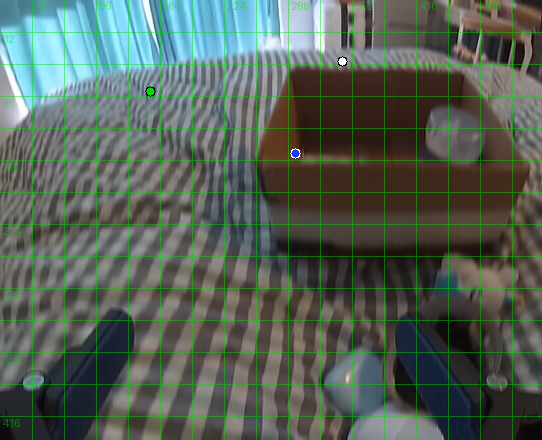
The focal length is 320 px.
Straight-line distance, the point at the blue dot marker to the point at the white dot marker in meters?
0.363m.

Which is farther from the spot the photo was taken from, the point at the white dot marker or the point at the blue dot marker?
The point at the white dot marker.

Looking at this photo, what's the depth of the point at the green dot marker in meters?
0.596m.

